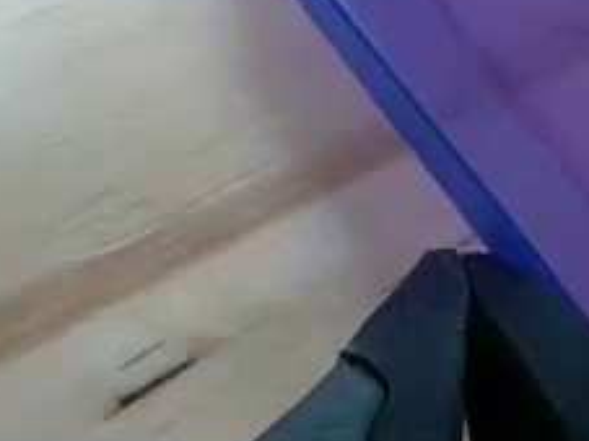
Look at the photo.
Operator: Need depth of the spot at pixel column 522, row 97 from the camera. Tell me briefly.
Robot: It's 12.3 centimeters away.
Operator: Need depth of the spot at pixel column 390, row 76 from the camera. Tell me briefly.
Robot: It's 12.1 centimeters away.
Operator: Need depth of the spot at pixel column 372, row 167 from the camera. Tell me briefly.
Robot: It's 12.3 centimeters away.
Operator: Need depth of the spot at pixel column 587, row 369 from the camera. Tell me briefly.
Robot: It's 7.0 centimeters away.
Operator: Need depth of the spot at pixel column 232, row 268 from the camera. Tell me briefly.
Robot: It's 12.1 centimeters away.
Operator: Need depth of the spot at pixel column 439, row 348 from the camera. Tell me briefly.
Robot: It's 7.5 centimeters away.
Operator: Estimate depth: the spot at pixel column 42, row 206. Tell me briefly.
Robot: That's 12.0 centimeters.
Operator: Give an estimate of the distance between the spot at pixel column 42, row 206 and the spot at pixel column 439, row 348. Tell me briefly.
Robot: roughly 6.7 centimeters
